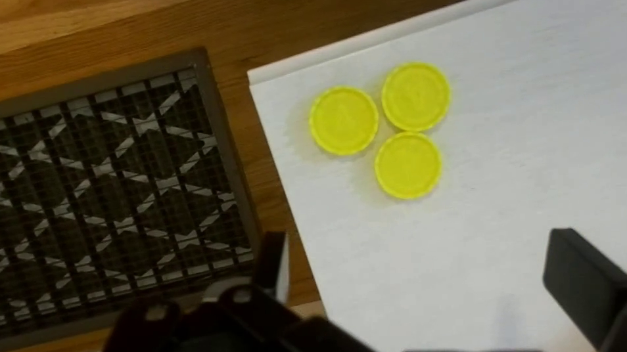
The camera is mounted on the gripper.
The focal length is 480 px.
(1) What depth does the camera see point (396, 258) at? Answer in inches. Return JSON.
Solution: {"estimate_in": 10}
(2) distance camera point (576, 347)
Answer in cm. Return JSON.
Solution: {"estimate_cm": 25}
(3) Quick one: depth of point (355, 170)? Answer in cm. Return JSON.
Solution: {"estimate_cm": 23}
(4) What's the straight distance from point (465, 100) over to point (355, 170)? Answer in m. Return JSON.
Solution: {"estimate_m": 0.06}
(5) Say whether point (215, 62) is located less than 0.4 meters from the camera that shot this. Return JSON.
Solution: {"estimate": false}
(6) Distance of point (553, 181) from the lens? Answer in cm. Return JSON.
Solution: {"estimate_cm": 23}
